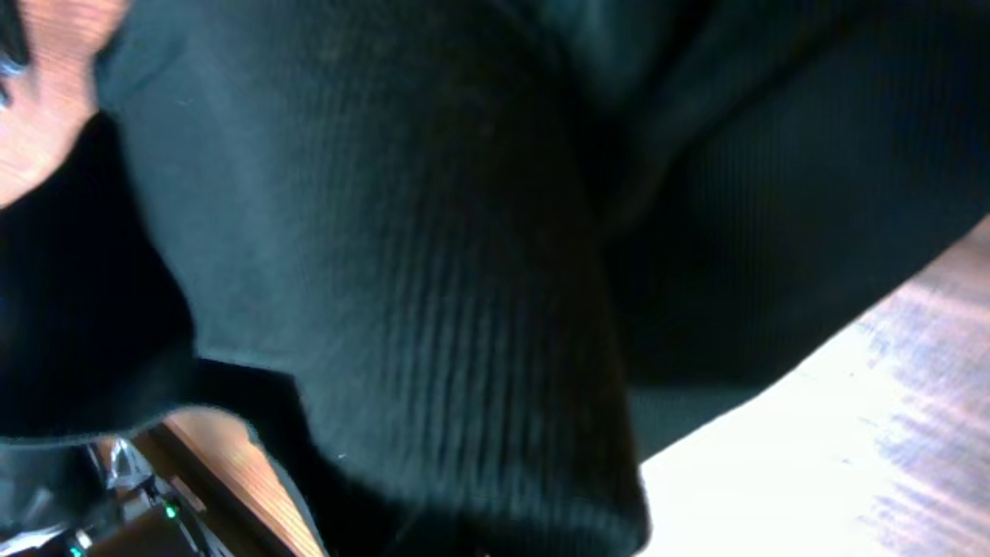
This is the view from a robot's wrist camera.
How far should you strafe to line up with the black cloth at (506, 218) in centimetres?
0.3 right
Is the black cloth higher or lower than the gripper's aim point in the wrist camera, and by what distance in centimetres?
4.5 up
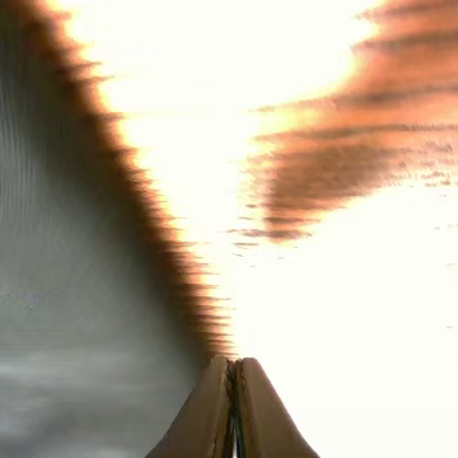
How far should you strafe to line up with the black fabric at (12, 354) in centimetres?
8.3 left
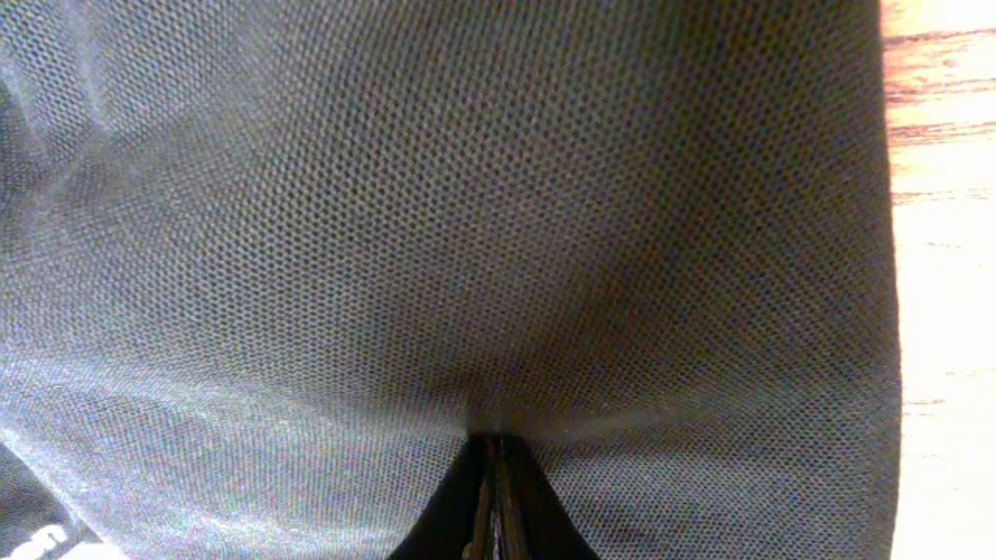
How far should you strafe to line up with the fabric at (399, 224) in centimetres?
1.5 left
